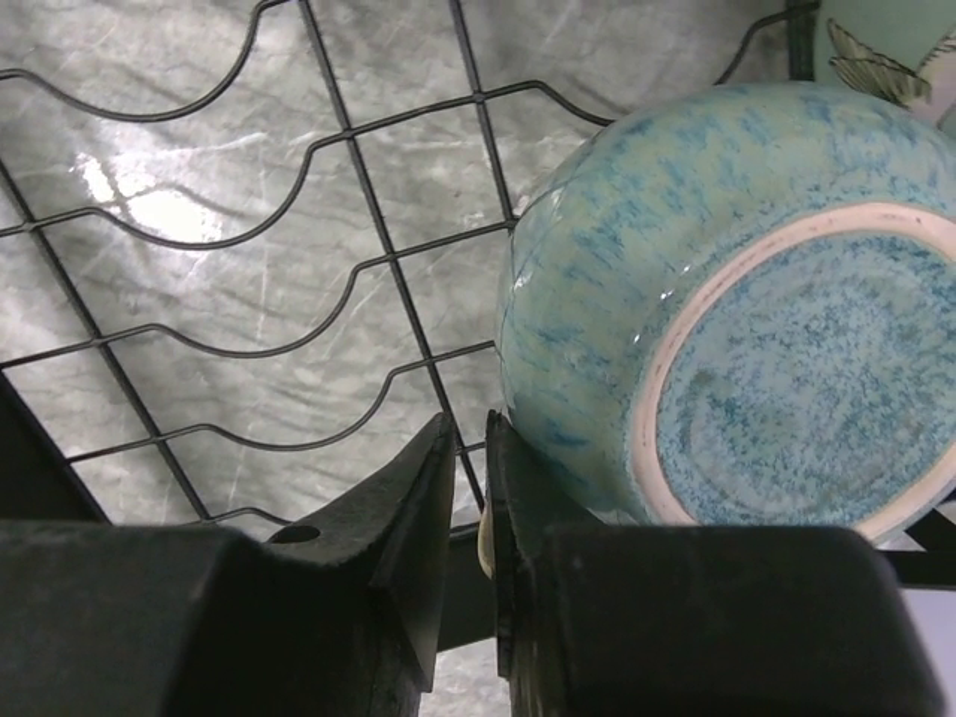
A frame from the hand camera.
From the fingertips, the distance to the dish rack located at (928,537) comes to 0.130m.
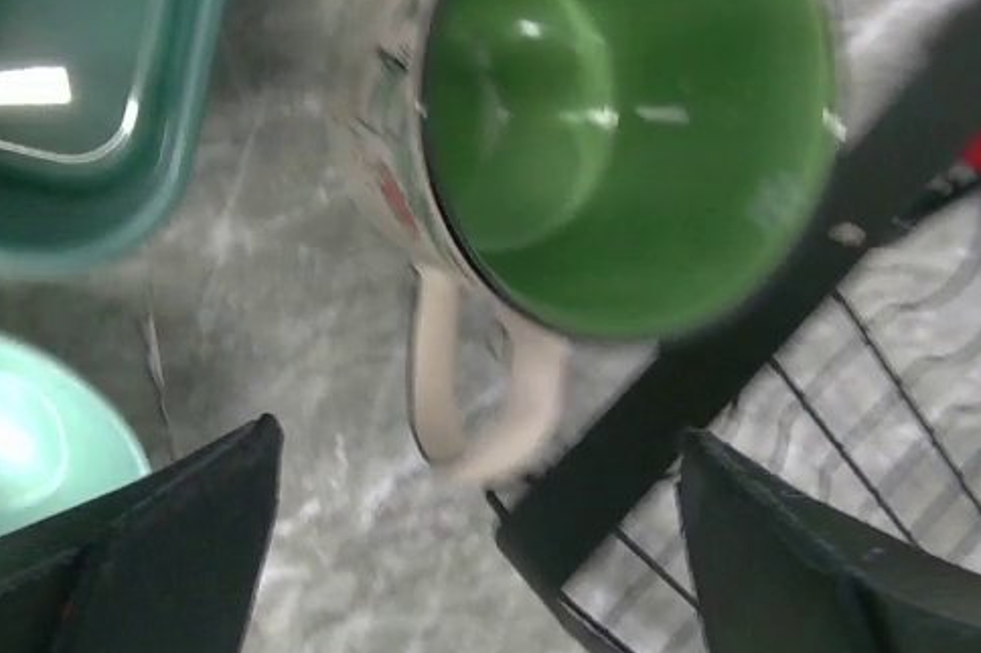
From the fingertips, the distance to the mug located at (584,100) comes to 0.146m.
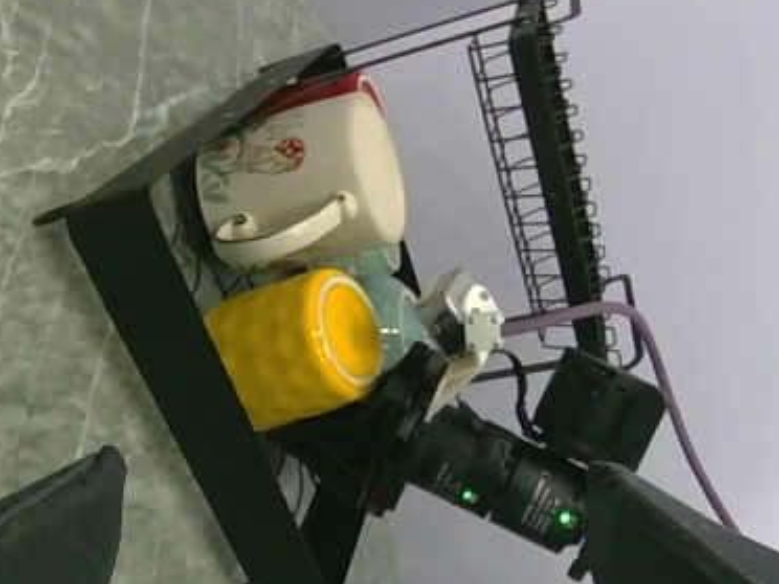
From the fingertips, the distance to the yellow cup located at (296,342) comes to 0.327m.
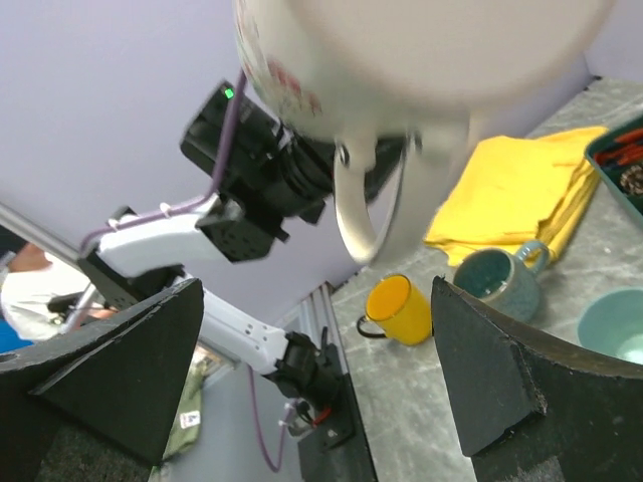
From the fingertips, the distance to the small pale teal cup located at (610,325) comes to 0.432m.
